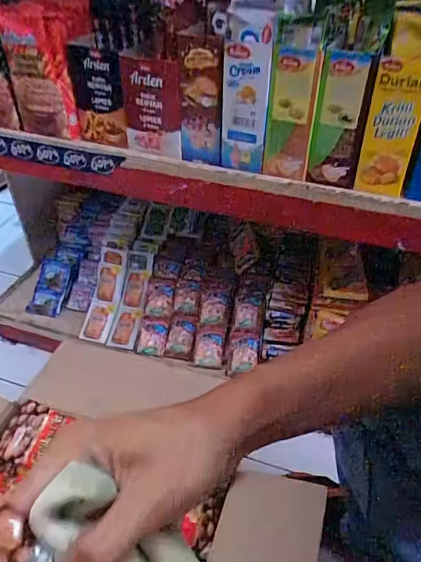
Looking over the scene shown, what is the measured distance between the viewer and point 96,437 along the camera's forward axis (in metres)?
0.23

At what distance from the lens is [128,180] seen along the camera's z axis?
2.180 feet

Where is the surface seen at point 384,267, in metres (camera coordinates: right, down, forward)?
(0.305, -0.023, 0.779)

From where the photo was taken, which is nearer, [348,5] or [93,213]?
[348,5]

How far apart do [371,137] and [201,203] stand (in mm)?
243

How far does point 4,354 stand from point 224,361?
531 millimetres

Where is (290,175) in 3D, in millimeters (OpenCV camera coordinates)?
(103, -135, 578)

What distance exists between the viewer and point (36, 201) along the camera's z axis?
43.33 inches

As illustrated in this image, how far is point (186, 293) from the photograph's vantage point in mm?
947

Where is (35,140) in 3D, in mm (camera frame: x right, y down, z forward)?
(-257, -206, 674)

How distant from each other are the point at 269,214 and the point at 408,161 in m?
0.18

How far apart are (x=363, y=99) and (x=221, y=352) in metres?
0.55

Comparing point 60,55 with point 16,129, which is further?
point 16,129

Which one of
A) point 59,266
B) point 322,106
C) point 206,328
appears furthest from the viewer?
point 59,266

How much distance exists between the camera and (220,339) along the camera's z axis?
90.8 cm

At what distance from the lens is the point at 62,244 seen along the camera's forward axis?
1148 millimetres

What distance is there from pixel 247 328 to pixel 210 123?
43.8cm

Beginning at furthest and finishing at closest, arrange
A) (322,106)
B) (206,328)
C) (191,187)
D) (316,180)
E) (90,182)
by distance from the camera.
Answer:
(206,328) > (90,182) > (191,187) > (316,180) > (322,106)

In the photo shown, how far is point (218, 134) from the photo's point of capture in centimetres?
58.5

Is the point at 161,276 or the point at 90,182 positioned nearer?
the point at 90,182

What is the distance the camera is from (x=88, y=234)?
3.682 feet

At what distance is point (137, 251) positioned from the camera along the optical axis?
3.246 feet

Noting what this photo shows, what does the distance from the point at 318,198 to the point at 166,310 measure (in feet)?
1.53
